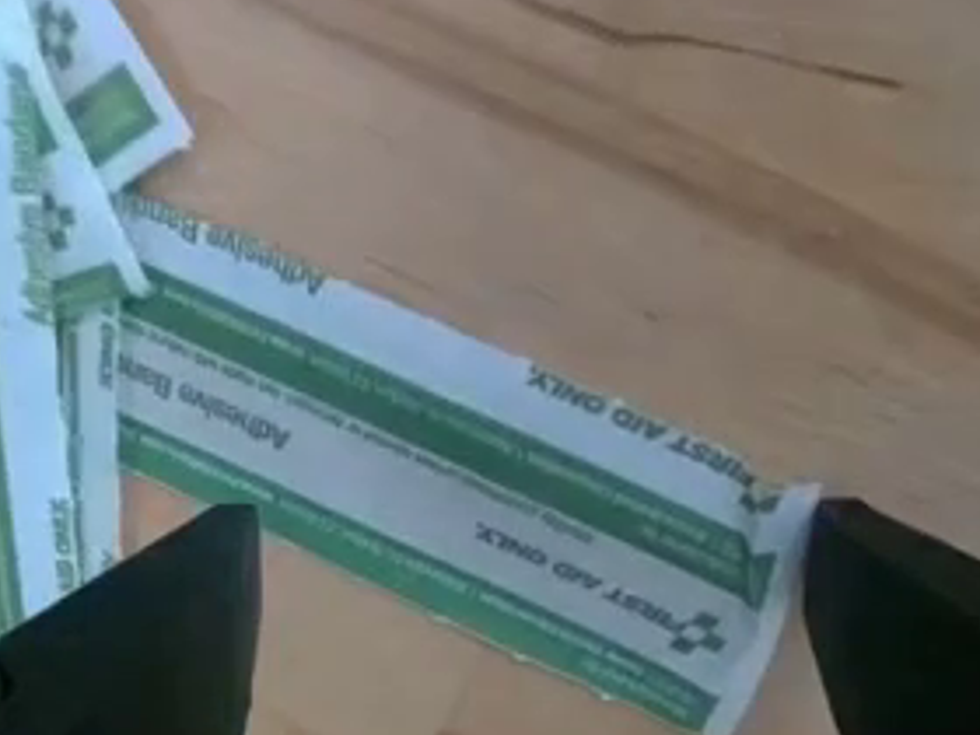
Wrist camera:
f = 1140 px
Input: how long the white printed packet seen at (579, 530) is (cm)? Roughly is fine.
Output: roughly 8 centimetres
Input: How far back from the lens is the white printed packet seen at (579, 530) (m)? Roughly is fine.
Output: roughly 0.12 metres
